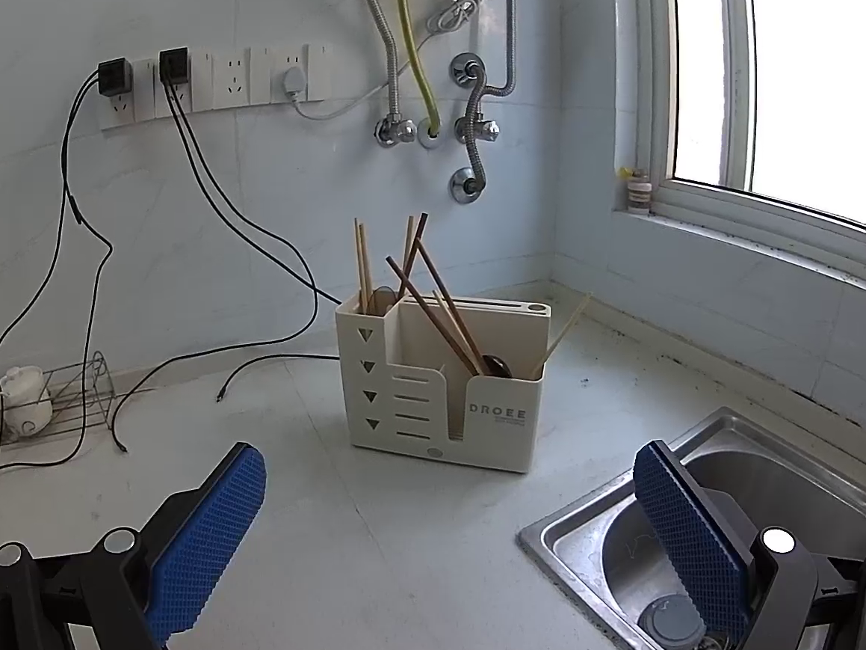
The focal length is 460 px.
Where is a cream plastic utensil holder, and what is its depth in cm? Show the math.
Position in the image: (412, 399)
Edges: (341, 373), (541, 388)
Size in the image = √((541 - 341)² + (388 - 373)²) = 201 px
Actual size ≈ 20.8 cm
Distance = focal length × actual size / size in the image = 460 × 20.8 / 201 = 47.6 cm
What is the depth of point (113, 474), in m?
0.43
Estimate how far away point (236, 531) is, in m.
0.09
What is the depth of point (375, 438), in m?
0.50
